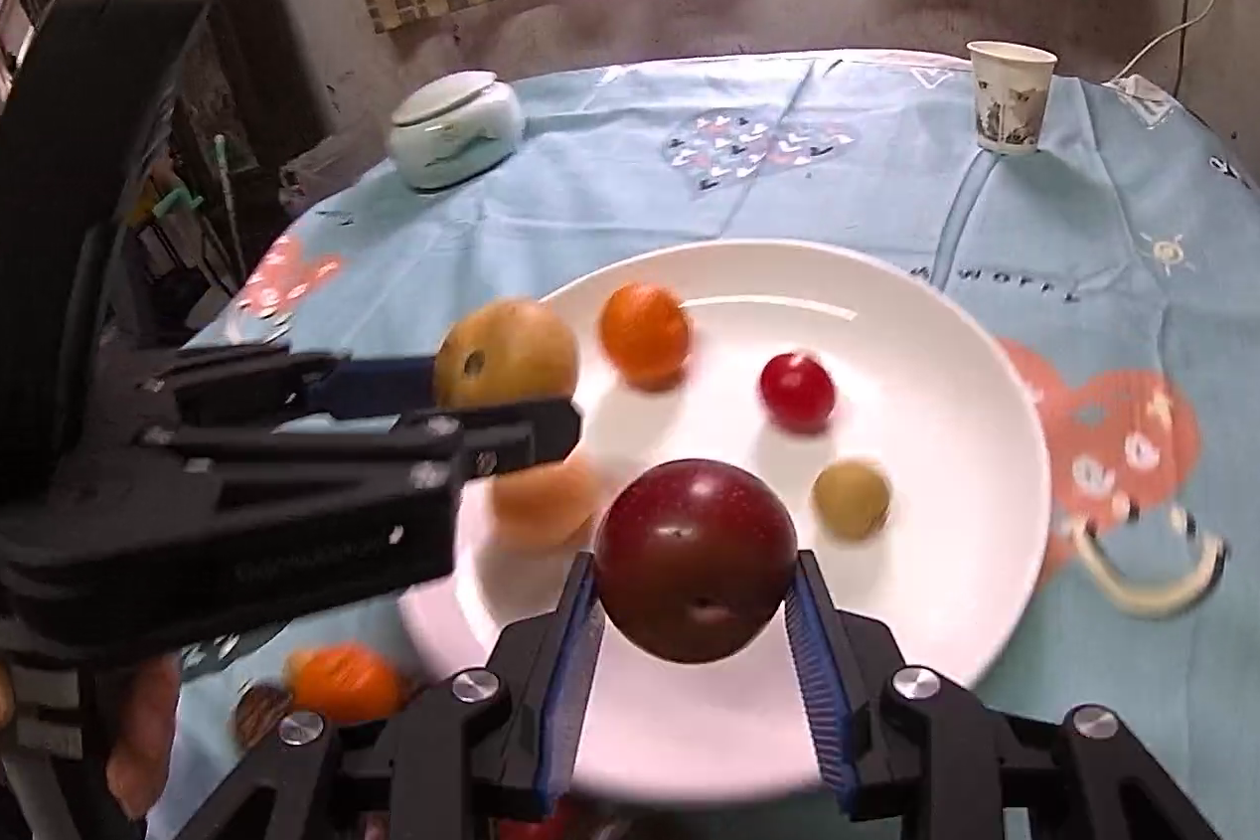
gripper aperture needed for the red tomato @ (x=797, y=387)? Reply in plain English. About 3.1 cm, judging by the image.
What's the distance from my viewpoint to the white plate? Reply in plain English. It's about 24.8 cm away.
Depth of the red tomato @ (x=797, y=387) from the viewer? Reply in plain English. It's 24.2 cm away.
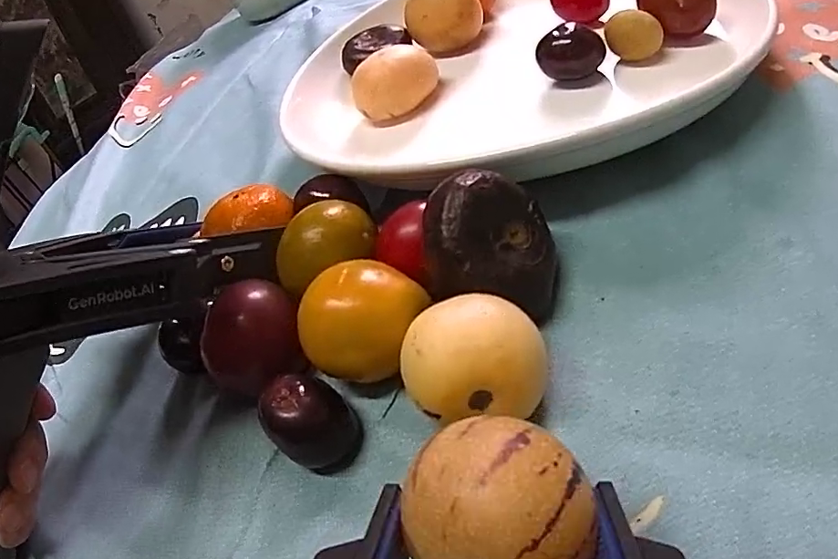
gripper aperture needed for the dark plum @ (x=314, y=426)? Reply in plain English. About 3.3 cm, judging by the image.
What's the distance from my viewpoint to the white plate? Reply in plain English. It's about 24.1 cm away.
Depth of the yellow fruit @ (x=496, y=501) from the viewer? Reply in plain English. It's 9.5 cm away.
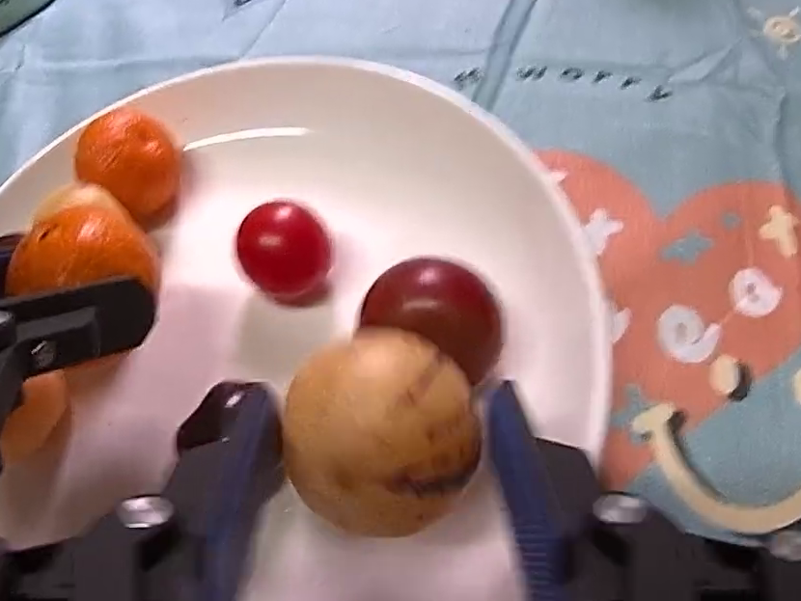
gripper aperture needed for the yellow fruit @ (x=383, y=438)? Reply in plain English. About 3.5 cm, judging by the image.
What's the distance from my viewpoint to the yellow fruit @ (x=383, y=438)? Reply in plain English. It's about 9.1 cm away.
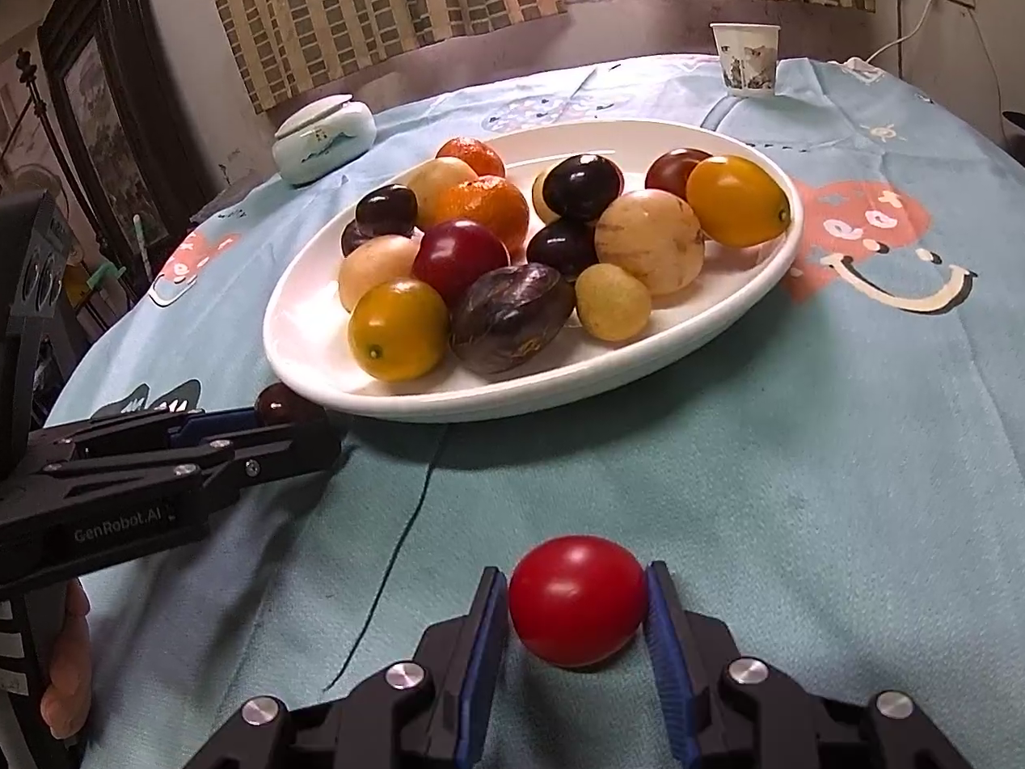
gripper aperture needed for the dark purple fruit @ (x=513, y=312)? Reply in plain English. About 4.4 cm, judging by the image.
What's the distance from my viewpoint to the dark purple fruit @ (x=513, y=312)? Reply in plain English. It's about 15.1 cm away.
